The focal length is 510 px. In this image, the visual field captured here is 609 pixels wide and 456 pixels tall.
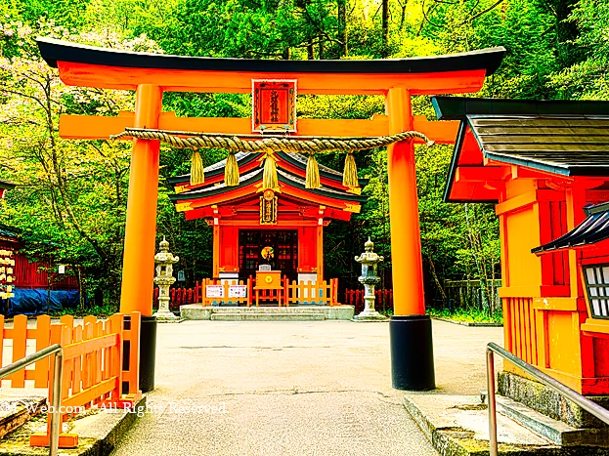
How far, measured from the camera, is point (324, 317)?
648 inches

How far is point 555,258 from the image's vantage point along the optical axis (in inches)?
172

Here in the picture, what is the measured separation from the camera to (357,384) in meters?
6.46

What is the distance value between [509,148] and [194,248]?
67.3ft

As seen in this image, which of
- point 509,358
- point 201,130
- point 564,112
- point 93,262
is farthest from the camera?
point 93,262

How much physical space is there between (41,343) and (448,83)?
539 centimetres

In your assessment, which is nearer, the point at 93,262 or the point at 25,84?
the point at 25,84

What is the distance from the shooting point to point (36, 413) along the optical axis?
173 inches

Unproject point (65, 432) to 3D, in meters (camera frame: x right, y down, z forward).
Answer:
(-1.76, 1.50, 3.70)

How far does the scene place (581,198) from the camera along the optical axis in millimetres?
3917

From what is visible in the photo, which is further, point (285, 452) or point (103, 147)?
point (103, 147)

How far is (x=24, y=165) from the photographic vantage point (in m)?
17.0

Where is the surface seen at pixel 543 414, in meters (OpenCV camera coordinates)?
(1.89, 1.47, 4.07)

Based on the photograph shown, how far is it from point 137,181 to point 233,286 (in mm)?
11505

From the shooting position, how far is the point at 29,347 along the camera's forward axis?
965 centimetres

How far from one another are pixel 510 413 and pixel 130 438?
3.22 meters

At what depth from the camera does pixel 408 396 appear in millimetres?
5350

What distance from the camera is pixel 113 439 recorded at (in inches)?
158

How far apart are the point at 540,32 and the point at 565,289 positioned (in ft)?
69.3

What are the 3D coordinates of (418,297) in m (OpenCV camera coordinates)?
(1.37, 0.83, 6.13)

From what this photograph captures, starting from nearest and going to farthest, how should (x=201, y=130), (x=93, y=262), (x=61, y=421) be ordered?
(x=61, y=421), (x=201, y=130), (x=93, y=262)

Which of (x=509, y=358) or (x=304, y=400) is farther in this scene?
(x=304, y=400)

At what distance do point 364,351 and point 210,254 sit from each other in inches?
603
